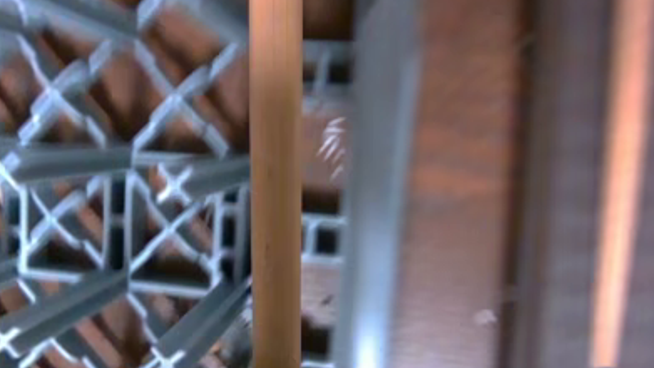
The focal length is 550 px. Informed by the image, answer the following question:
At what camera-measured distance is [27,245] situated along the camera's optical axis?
0.226 metres

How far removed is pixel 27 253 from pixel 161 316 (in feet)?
0.215

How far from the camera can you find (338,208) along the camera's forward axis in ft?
0.732

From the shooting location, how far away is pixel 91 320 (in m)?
0.247

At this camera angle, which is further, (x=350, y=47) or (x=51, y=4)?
(x=350, y=47)

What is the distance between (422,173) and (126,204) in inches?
4.92

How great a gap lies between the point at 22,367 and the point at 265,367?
205 millimetres

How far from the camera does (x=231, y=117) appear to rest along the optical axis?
22.6 centimetres

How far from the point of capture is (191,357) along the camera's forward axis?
15.4cm

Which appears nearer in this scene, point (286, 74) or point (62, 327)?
point (286, 74)

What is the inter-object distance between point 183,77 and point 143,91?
0.72 inches

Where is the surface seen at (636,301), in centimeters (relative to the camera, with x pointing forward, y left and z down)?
(22.8, -12.4, 4.8)

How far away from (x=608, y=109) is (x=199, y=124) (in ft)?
0.530

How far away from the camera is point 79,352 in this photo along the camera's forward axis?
0.747 feet

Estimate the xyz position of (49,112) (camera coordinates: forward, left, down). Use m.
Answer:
(0.220, 0.117, -0.030)

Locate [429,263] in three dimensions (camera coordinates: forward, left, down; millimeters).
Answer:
(234, -42, 34)

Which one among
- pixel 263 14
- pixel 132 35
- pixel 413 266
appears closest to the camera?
pixel 263 14

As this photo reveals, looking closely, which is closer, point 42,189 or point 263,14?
point 263,14

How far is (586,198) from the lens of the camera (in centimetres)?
22.6

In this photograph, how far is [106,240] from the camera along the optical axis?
0.224 m

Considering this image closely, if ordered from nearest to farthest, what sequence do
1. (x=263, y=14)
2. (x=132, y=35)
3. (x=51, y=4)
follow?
(x=263, y=14) < (x=51, y=4) < (x=132, y=35)

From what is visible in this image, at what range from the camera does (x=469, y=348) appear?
0.768 ft
